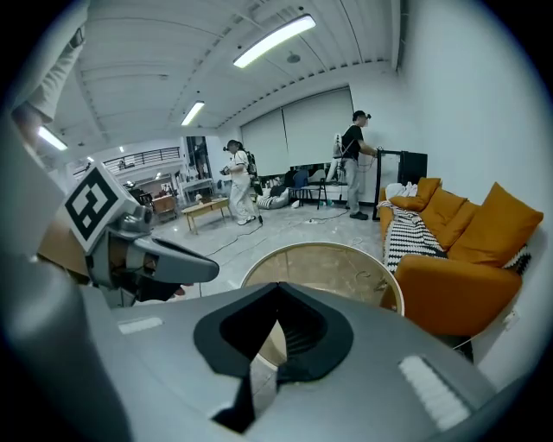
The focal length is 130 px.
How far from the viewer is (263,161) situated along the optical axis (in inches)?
149.05

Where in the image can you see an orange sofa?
(467, 259)

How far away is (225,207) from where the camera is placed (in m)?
3.427

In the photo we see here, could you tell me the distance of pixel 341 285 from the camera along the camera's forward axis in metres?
0.618

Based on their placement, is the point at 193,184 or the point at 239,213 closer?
the point at 239,213

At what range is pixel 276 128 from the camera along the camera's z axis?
3.112 meters

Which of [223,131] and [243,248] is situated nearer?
[243,248]

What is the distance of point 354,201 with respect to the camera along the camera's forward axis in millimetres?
1869

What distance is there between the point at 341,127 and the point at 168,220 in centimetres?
526.2

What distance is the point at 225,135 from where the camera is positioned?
4.024 metres

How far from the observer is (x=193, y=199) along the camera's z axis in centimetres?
458.0

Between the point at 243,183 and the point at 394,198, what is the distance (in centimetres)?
217.4

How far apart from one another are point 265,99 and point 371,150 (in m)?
2.985

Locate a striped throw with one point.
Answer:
[406, 237]

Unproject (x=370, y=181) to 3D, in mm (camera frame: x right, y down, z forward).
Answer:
(1735, -707, 2122)

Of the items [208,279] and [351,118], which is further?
[351,118]

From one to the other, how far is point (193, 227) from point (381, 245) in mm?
3183

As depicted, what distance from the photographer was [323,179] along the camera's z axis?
2465mm

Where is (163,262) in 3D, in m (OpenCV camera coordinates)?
(-0.105, 0.040, 0.094)
